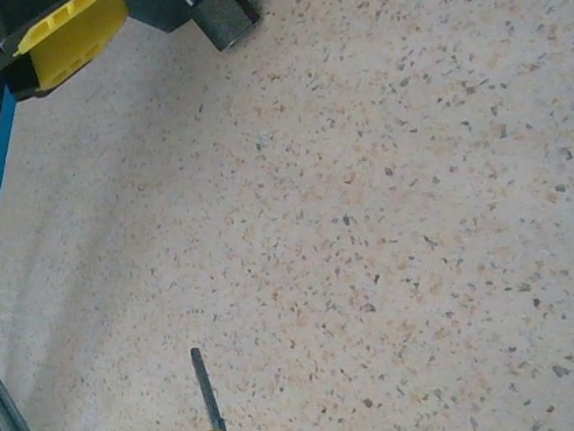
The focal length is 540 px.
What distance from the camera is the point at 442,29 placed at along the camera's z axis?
0.210 meters

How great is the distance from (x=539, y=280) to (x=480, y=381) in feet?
0.123

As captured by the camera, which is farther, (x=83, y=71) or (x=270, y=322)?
(x=83, y=71)

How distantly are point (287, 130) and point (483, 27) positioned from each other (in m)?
0.097

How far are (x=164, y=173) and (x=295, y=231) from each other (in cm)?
12.8

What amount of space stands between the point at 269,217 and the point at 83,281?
215 mm

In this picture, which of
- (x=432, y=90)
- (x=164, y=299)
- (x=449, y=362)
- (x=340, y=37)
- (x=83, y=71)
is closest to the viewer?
(x=449, y=362)

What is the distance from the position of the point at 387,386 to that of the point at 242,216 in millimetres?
118

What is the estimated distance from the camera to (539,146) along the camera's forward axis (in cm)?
17.7

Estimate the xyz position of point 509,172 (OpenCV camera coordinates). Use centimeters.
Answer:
(7.2, -1.4, 18.3)

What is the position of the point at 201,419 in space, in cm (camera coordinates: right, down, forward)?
(-4.6, 11.0, 27.6)

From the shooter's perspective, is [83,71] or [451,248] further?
[83,71]

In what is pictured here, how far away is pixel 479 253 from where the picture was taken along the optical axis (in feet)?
0.606

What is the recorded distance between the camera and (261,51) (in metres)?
0.287

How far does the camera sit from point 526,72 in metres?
0.185

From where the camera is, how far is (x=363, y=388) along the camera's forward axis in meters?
0.207

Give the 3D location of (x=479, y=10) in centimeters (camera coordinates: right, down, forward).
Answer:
(6.7, -7.2, 20.1)

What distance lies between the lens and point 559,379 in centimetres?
16.0

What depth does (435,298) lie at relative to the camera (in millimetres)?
193

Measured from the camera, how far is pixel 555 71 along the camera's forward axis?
0.586ft

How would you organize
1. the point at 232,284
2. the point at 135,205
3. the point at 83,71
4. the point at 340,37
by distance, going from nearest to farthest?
the point at 340,37 → the point at 232,284 → the point at 135,205 → the point at 83,71

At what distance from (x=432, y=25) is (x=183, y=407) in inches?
8.83

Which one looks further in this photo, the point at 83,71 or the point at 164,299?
the point at 83,71
